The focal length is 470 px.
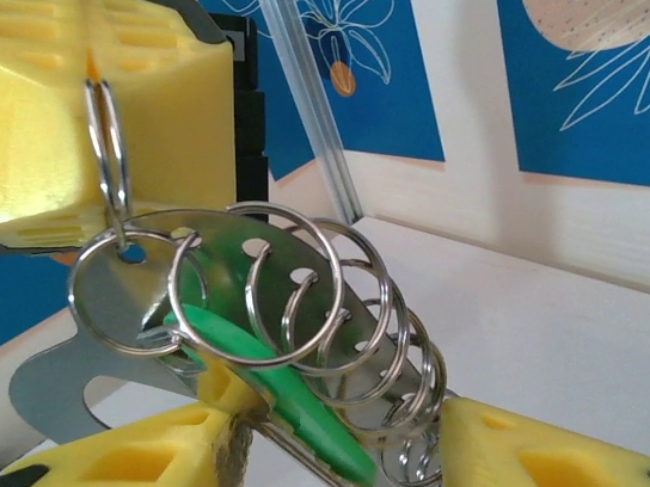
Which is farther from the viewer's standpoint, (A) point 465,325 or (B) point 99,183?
(A) point 465,325

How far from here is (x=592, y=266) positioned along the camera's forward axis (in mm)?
591

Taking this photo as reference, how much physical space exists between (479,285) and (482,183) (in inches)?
5.83

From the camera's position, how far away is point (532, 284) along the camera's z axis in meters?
0.604

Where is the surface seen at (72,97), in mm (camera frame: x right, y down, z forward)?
(-34, -19, 63)

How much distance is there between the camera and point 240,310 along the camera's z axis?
0.258 ft

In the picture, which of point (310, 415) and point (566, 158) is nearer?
point (310, 415)

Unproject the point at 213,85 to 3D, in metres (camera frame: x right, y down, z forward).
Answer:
(-0.021, -0.030, 0.090)

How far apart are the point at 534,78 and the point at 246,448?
544 millimetres

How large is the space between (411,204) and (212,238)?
769 mm

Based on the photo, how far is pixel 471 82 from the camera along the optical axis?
1.933ft

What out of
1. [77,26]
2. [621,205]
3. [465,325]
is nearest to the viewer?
[77,26]

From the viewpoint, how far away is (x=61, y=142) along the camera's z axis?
0.063 metres

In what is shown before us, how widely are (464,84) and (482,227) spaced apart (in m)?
0.223

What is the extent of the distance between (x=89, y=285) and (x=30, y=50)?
3.7cm

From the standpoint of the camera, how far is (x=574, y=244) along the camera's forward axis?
23.41 inches

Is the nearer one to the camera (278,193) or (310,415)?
(310,415)

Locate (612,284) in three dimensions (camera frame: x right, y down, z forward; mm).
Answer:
(350, 50, 557)

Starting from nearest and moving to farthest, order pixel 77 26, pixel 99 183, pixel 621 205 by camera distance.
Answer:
pixel 99 183, pixel 77 26, pixel 621 205

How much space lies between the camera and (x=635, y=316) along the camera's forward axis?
0.505m

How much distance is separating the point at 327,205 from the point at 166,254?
34.65 inches

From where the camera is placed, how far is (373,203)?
915mm

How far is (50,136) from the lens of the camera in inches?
2.49
